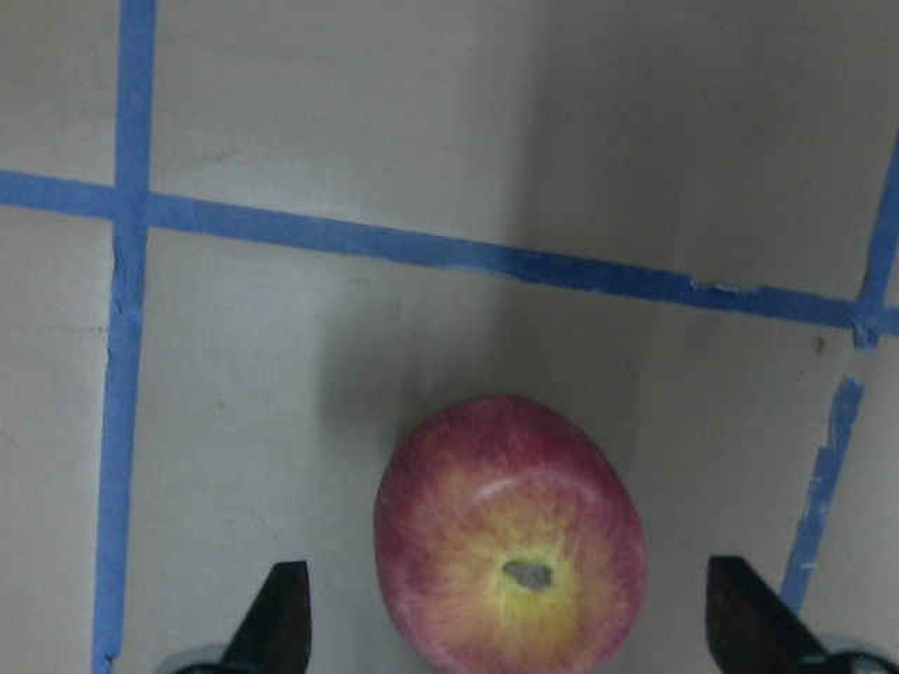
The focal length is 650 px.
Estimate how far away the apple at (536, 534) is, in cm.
17.0
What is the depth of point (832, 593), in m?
0.240
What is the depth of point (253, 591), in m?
0.224
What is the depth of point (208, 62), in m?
0.189
